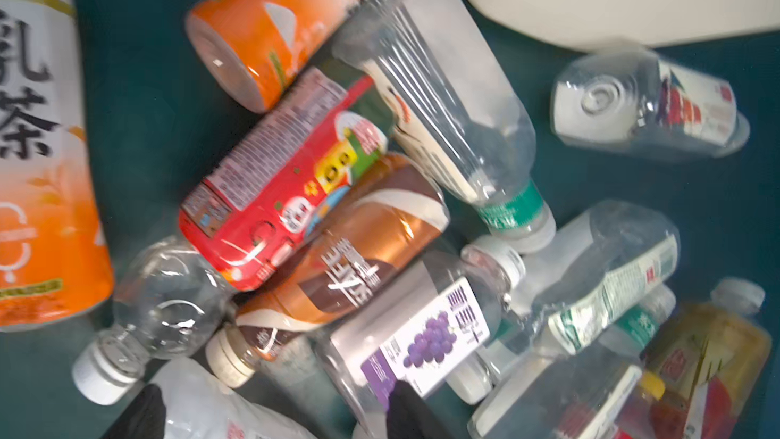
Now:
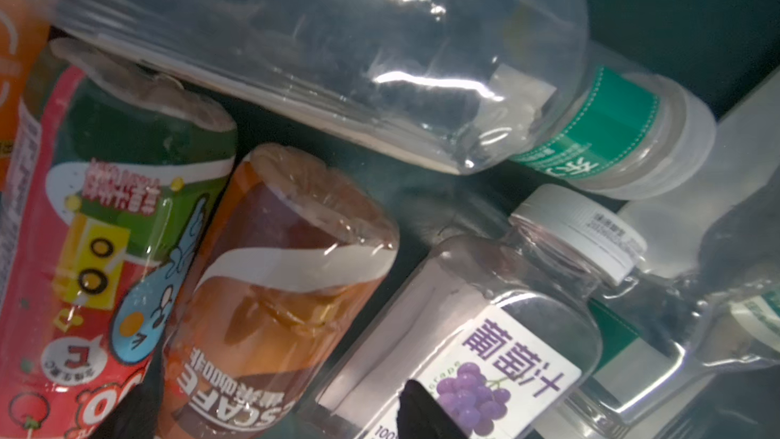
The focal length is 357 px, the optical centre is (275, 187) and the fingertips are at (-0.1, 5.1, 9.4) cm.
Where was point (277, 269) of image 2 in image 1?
[409, 202]
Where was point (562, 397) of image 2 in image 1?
[477, 350]
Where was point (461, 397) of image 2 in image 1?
[435, 333]
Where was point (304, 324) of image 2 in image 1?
[409, 236]
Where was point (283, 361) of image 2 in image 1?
[388, 255]
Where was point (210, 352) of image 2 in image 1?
[354, 241]
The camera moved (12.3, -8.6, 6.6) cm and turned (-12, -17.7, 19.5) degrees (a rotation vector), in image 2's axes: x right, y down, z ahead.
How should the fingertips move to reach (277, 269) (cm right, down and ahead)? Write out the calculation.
In image 1: (409, 202)
Lens distortion: small
Corrected for the turn = (409, 202) rotated by (12, 17.7, -19.5) degrees = (544, 45)
Parallax in x = 544 - 277 = 267 px
Pixels from centre = 544 - 275 = 269 px
Depth = (focal length × move right - pixels from centre × move ahead) / parallax = (357 × 12.3 - 269 × 6.6) / 267 = (4391.1 - 1775.4) / 267 = 2615.7 / 267 = 9.8 cm
Right of the camera ≈ 0.1 cm
Down from the camera ≈ 2.1 cm
From the fingertips = (right, down, depth) - fingertips = (0.1, 2.1, 9.8) - (-0.1, 5.1, 9.4) = (0.2, -3.0, 0.4) cm
If I closed now, would that point be between the fingertips? no
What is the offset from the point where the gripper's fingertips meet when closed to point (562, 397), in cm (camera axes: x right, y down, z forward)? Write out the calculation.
In image 1: (477, 350)
Lens distortion: small
Corrected for the turn = (477, 350) rotated by (12, 17.7, -19.5) degrees = (684, 188)
Parallax in y = 188 - 397 = -209 px
Pixels from centre = 188 - 187 = 1 px
Depth = (focal length × move down - pixels from centre × move ahead) / parallax = (357 × (-8.6) - 1 × 6.6) / (-209) = (-3070.2 - 6.6) / (-209) = -3076.8 / (-209) = 14.7 cm
Right of the camera ≈ 11.9 cm
Down from the camera ≈ 8.0 cm
From the fingertips = (right, down, depth) - fingertips = (11.9, 8.0, 14.7) - (-0.1, 5.1, 9.4) = (12.0, 2.9, 5.3) cm
If I closed now, would that point be between the fingertips? no
